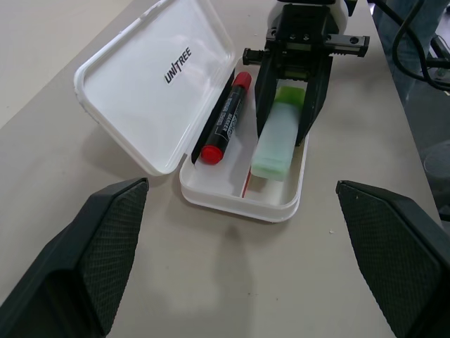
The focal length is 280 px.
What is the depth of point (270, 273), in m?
0.16
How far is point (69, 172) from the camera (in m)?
0.22
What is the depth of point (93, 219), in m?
0.07
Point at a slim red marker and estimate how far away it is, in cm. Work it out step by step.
Pixel: (226, 120)
Edges: (219, 115), (235, 123)
Apparent span = √((235 − 219)² + (123 − 115)²) = 18 px
Physical span ≈ 1.5 cm
Depth = focal length × physical span / apparent span = 280 × 1.5 / 18 = 23.3 cm
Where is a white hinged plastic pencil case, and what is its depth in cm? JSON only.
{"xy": [242, 204], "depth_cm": 18.1}
